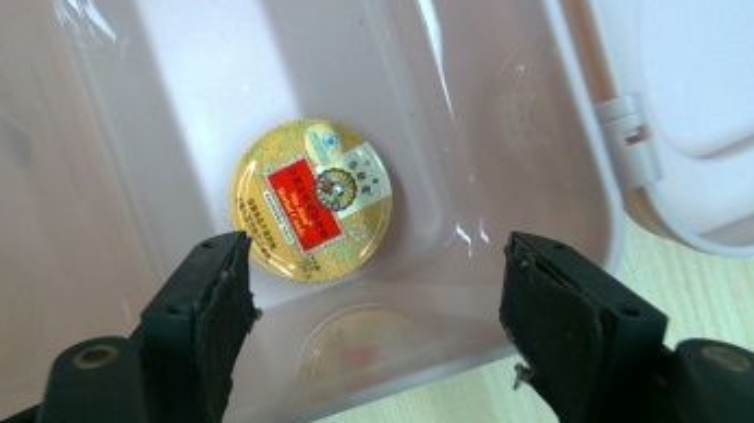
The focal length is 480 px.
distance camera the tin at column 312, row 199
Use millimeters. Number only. 200
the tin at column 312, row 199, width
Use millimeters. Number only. 67
